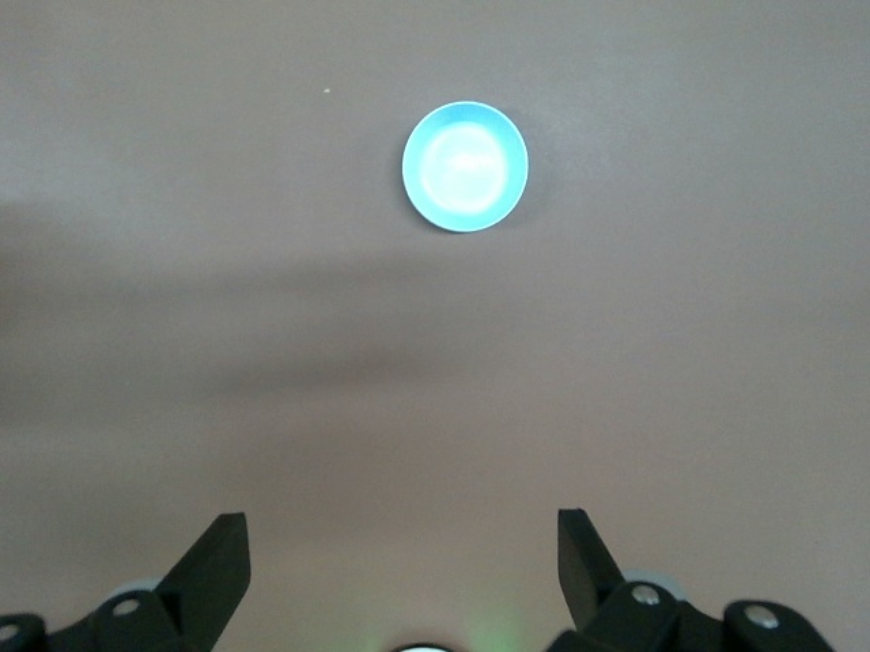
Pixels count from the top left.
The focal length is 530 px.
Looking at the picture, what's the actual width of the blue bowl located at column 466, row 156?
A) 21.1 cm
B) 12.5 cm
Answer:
B
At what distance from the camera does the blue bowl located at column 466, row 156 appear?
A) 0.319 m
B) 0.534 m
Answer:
B
